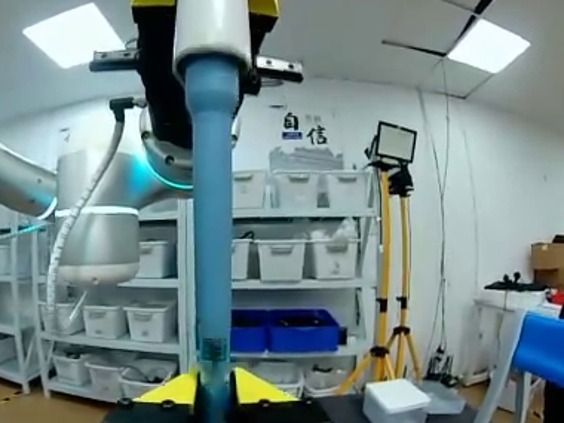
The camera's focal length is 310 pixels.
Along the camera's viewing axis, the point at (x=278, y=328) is 5.5 feet out.
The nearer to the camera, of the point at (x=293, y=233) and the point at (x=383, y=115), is the point at (x=293, y=233).
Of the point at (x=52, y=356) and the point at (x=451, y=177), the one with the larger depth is the point at (x=451, y=177).
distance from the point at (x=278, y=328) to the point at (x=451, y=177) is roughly 6.8 feet
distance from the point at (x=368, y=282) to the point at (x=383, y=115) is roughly 5.1 feet
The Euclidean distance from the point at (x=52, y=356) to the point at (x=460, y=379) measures 11.2 feet.
